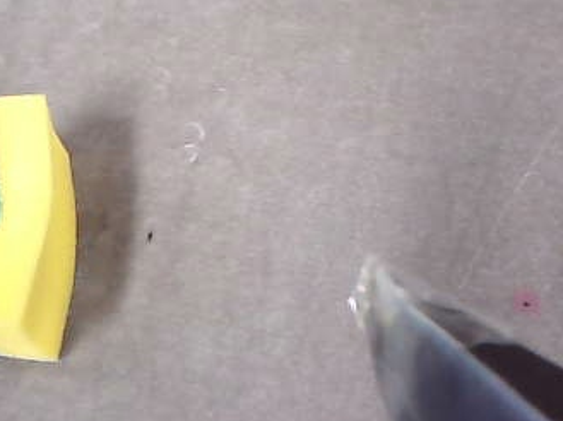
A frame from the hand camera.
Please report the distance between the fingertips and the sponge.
18 cm
